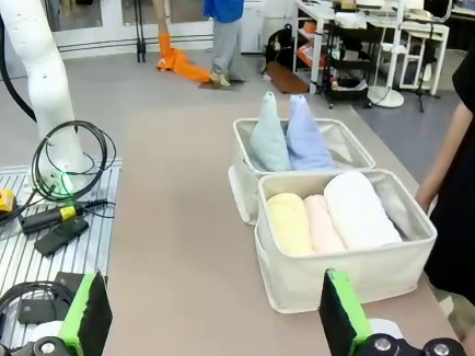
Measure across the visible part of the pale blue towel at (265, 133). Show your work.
Physical span ≈ 7.4 cm
Endpoints: (251, 136), (282, 130)
Span in pixels = √((282 − 251)² + (136 − 130)²) = 32 px
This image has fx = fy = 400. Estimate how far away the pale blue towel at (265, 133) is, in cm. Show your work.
Depth = focal length × physical span ÷ span in pixels = 400 × 7.4 ÷ 32 = 92.5 cm
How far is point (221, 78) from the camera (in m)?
3.61
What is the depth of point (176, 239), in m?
0.79
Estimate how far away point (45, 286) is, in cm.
82.0
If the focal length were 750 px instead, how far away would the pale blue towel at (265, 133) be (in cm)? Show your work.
Depth = focal length × physical span ÷ span in pixels = 750 × 7.4 ÷ 32 = 173.4 cm
